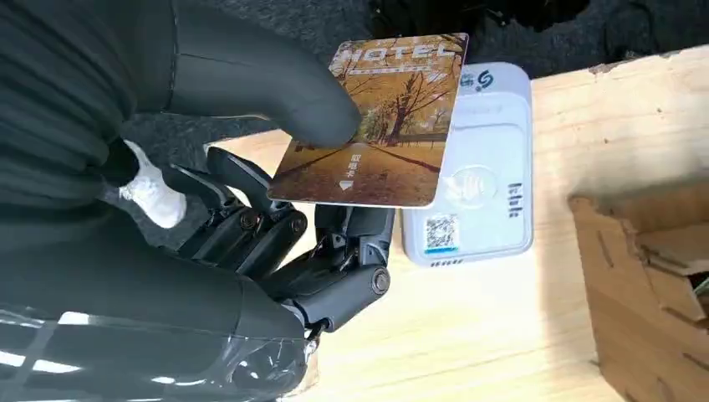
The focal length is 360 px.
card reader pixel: column 476, row 167
